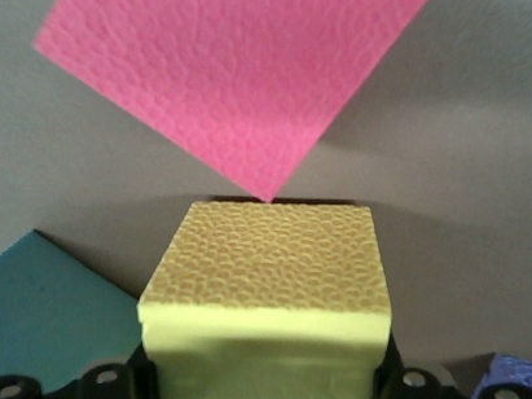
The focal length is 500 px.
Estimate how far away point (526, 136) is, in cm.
16.6
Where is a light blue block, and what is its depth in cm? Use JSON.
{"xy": [35, 315], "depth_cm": 15.8}
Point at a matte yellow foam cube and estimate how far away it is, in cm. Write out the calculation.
Position in the image: (266, 305)
Edge pixels: (143, 332), (388, 332)
Size in the image = 388 - 143 = 245 px
Physical size ≈ 6.0 cm
Distance from the camera = focal length · physical size / size in the image = 500 · 6.0 / 245 = 12.2 cm
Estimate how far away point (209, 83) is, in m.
0.103
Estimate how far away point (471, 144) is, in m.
0.168
